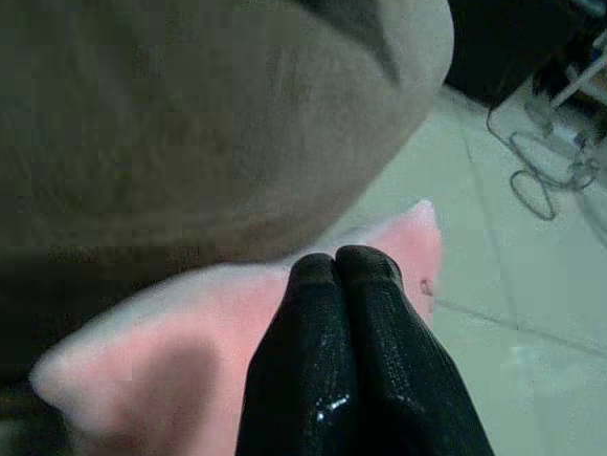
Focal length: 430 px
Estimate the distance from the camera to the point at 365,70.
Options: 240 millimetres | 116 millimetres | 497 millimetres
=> 240 millimetres
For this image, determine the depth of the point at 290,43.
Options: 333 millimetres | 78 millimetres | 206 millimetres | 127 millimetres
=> 206 millimetres
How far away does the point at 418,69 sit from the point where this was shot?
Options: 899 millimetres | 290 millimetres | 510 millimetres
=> 290 millimetres
